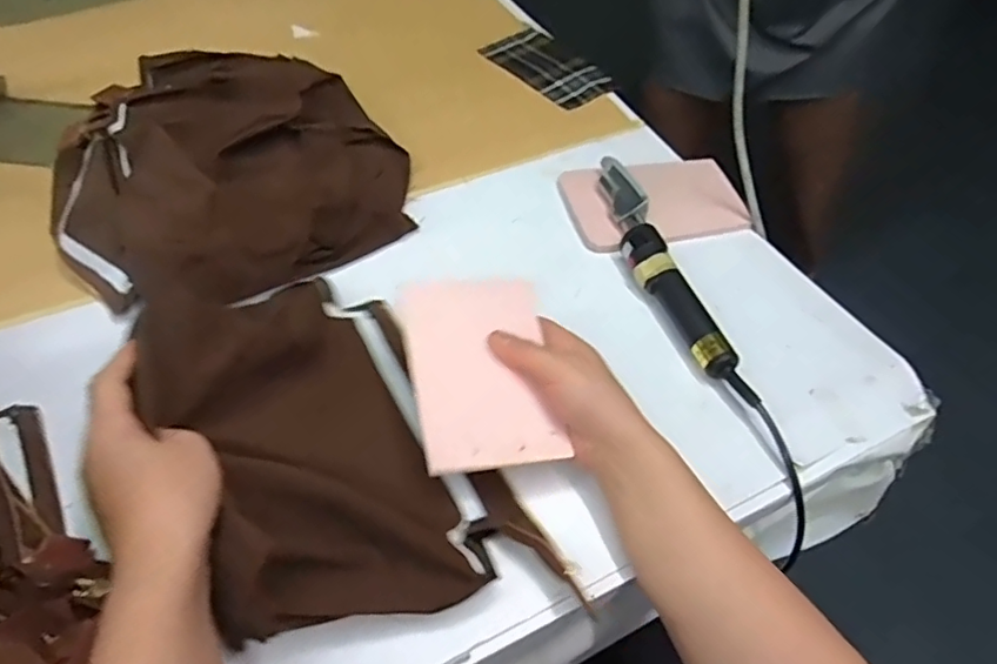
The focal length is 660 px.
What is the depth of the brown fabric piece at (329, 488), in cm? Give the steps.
Edges: (144, 302), (579, 597)
True size ≈ 36.5 cm
Apparent size = √((579 - 144)² + (597 - 302)²) = 526 px
Distance = focal length × true size / apparent size = 660 × 36.5 / 526 = 45.8 cm
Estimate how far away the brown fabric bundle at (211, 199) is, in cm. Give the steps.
Edges: (51, 179), (410, 179)
True size ≈ 34.6 cm
Apparent size = 410 - 51 = 359 px
Distance = focal length × true size / apparent size = 660 × 34.6 / 359 = 63.6 cm
